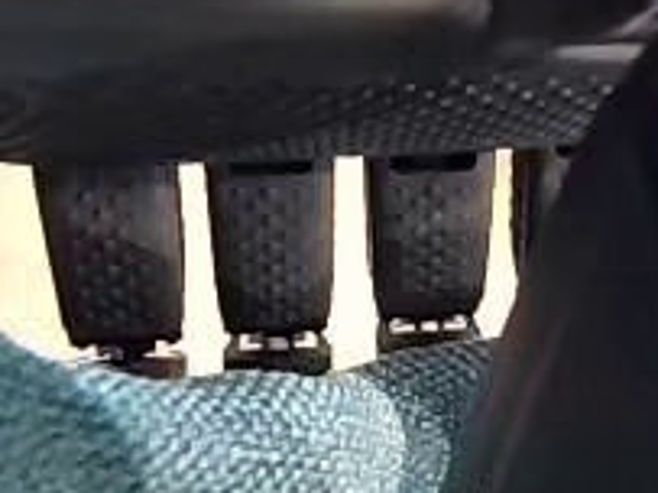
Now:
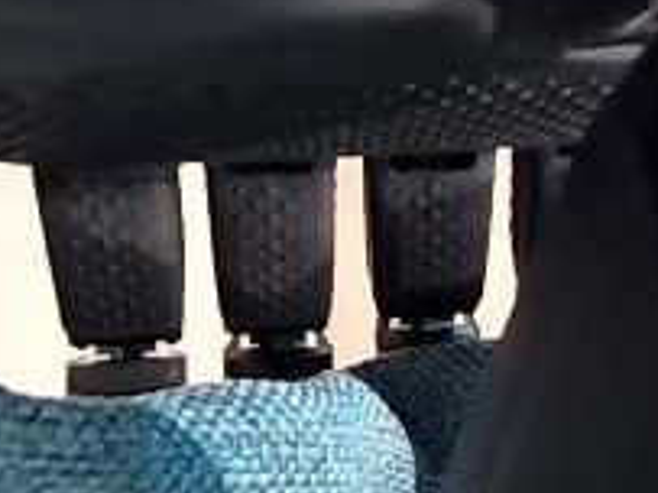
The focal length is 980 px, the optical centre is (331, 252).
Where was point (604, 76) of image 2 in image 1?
on the gripper
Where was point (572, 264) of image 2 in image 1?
on the gripper
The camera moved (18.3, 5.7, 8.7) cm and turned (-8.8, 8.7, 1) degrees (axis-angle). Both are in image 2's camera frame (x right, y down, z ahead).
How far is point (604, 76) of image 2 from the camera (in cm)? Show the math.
In image 1: it moves with the camera, so can't triangulate
Depth by eye ≈ 7.8 cm
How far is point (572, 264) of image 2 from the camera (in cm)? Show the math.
In image 1: it moves with the camera, so can't triangulate
Depth by eye ≈ 6.4 cm
